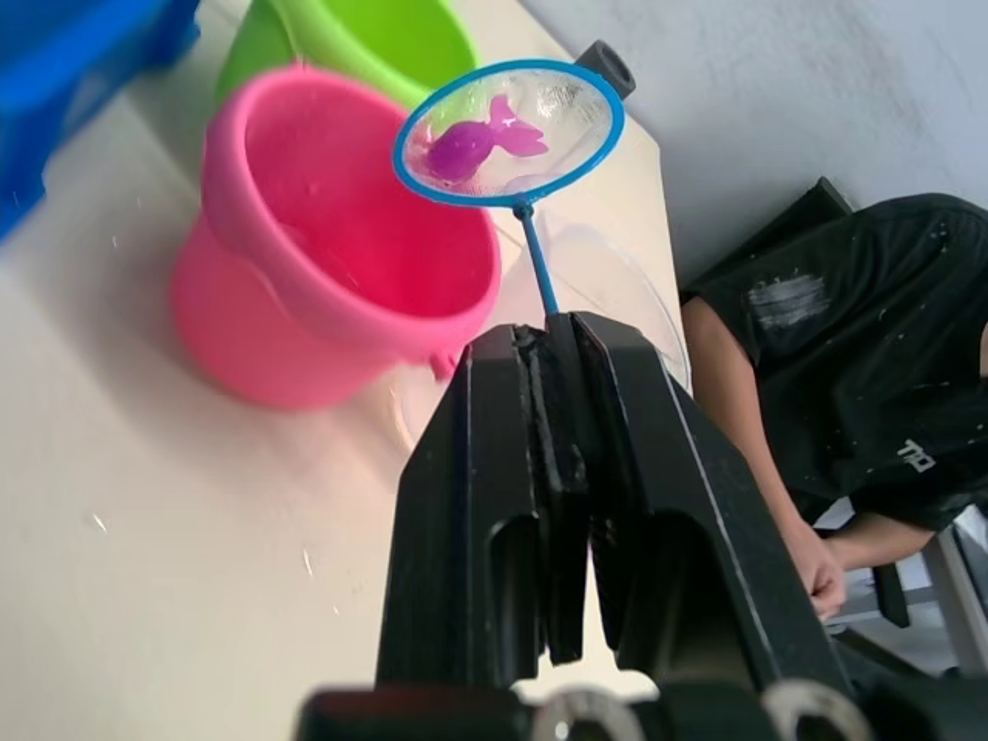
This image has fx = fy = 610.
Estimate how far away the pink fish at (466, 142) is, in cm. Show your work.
Actual size ≈ 3.5 cm
Edge pixels: (426, 156), (526, 122)
Apparent size = √((526 - 426)² + (156 - 122)²) = 106 px
Depth = focal length × actual size / apparent size = 610 × 3.5 / 106 = 20.1 cm
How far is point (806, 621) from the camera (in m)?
0.06
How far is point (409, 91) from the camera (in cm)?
24.5
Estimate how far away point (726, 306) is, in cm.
77.3
